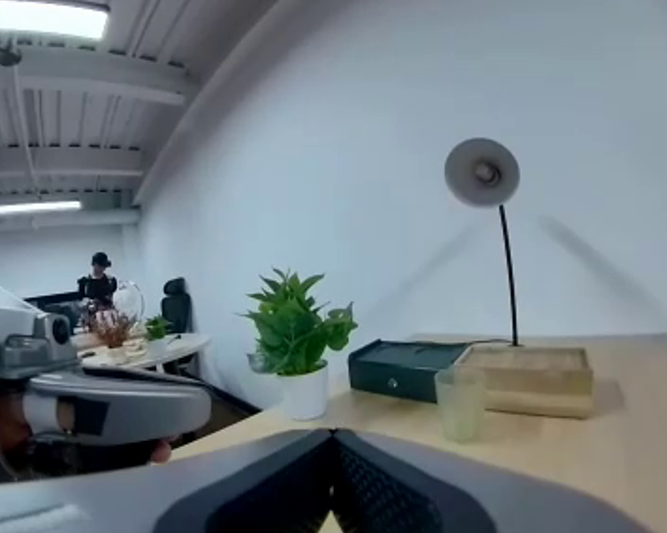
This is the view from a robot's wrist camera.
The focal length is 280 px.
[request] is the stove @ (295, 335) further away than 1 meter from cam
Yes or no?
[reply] I can't find the stove in this picture.
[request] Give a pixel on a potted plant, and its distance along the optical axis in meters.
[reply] (292, 334), 0.47 meters
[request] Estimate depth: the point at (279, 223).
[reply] Approximately 1.50 meters.
